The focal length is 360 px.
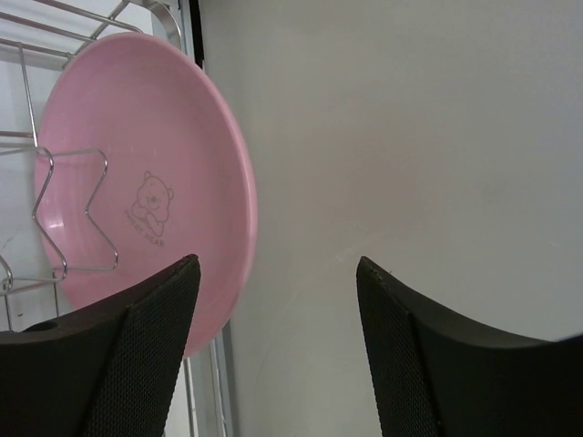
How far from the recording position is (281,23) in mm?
374

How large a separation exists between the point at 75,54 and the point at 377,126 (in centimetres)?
26.4

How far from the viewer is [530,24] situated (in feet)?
0.817

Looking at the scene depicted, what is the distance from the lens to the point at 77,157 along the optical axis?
24.3 cm

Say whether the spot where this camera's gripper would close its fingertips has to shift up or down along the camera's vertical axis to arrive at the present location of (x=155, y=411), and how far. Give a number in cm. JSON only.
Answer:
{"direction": "down", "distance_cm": 3.7}

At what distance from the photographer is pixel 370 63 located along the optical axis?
12.78 inches

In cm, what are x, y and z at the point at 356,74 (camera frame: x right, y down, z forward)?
(6.1, -14.1, 33.4)

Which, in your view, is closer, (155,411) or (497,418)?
(497,418)

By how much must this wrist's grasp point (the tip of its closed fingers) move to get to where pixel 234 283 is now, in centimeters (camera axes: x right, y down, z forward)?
(-2.4, 1.5, 4.1)

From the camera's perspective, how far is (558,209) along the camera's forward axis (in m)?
0.257

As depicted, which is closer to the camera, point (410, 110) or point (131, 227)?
point (131, 227)

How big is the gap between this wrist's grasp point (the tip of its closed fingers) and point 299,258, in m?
0.265

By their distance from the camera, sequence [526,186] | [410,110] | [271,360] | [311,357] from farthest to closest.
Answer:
1. [271,360]
2. [311,357]
3. [410,110]
4. [526,186]

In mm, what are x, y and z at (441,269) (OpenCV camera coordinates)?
(133, 40, 316)

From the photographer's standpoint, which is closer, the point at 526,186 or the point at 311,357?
the point at 526,186

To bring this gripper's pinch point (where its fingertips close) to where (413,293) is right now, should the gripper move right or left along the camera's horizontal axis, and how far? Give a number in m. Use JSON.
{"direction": "right", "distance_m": 0.040}

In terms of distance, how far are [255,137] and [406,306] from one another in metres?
0.363

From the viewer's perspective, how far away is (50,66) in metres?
0.277

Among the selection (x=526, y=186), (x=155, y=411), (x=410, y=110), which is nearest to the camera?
(x=155, y=411)

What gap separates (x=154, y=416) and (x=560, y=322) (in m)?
0.295

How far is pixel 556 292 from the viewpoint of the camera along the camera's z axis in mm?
266

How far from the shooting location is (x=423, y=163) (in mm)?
311

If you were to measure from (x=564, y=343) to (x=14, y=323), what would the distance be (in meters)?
0.336

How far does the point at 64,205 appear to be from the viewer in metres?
0.257

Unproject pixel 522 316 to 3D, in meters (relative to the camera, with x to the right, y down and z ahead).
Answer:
(0.185, 0.074, 0.282)

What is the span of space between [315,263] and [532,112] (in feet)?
0.793

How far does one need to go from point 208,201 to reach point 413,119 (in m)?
0.204
